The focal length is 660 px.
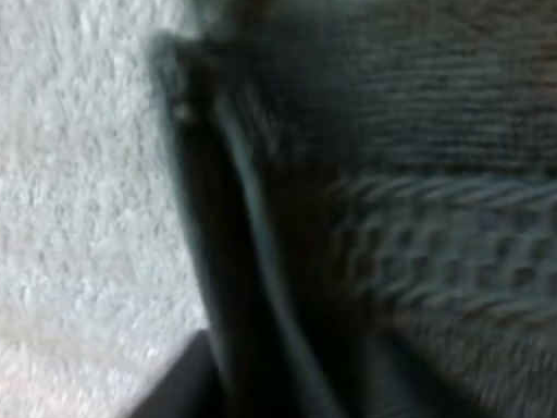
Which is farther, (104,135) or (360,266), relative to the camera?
(104,135)

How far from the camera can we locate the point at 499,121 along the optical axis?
0.380 ft

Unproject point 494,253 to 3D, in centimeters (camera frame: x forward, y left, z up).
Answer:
(12.1, -3.9, -0.8)

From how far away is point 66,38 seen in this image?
0.164m

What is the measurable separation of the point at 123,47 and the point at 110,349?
8.5 cm

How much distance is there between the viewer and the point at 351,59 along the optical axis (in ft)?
0.398

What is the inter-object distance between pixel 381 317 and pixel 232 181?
40 millimetres

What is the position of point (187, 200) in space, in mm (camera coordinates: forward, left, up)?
(133, 18, 2)

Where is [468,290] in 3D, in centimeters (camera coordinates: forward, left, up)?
(12.5, -3.5, -1.5)

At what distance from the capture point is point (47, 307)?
193 mm

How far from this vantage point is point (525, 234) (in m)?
0.118

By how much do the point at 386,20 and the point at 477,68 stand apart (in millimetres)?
18

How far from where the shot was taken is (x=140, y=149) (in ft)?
0.536

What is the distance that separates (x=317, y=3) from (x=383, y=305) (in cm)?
5.9

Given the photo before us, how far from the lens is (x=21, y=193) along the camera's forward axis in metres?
0.185

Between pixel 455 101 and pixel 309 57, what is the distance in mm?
28

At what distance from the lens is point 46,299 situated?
192mm

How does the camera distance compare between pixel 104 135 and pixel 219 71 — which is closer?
pixel 219 71

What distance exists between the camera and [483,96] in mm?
115

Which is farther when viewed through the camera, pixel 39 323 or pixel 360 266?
pixel 39 323

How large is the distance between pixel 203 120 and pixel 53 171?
2.64 inches
